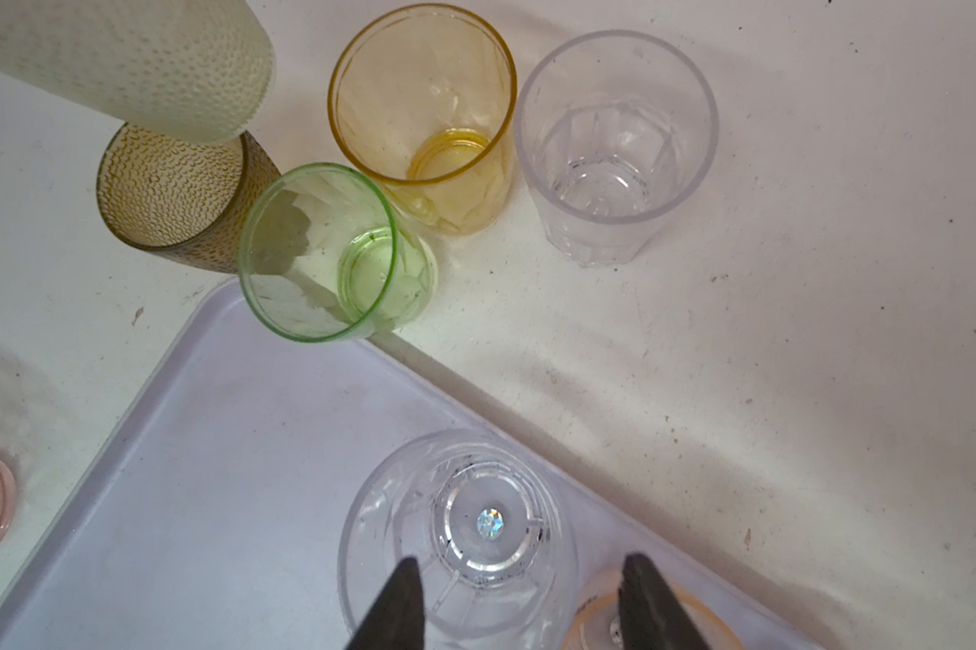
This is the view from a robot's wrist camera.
the tray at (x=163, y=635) approach-axis distance ahead of gripper: 0.097 metres
the tray left or right of hand: left
